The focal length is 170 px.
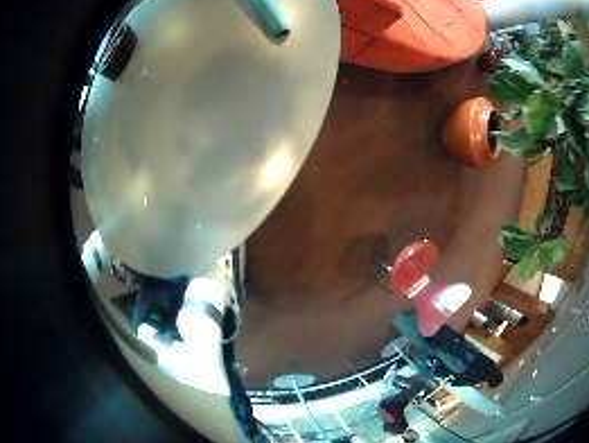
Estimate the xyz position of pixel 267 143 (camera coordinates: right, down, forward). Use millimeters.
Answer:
(-57, -135, 302)

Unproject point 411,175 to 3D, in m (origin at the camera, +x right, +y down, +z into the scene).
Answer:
(0.972, -0.369, 1.157)

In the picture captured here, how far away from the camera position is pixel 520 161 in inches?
51.03

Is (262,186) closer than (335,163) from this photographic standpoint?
Yes

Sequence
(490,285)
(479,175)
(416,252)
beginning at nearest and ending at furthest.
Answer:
(416,252) → (479,175) → (490,285)

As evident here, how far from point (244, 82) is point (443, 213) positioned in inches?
81.15

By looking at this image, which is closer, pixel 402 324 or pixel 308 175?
pixel 308 175

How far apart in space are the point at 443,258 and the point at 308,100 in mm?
2473

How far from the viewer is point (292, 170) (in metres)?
0.325

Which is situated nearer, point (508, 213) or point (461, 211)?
point (461, 211)

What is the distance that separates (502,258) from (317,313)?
578.7 cm

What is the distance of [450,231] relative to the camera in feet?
4.962

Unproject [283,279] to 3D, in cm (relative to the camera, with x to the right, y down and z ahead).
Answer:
(-10.4, 43.8, 138.1)

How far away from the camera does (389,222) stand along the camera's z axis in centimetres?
131.2

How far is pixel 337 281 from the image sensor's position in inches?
57.53

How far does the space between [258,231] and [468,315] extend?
20.408ft

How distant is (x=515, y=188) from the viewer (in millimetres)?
1572

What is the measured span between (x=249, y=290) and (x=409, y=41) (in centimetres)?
197.1

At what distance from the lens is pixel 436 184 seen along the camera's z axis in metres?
1.224

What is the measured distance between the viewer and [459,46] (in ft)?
1.172

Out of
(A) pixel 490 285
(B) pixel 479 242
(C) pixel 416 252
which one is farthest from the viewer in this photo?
(A) pixel 490 285

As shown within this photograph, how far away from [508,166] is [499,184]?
2.036ft

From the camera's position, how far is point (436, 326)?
730mm
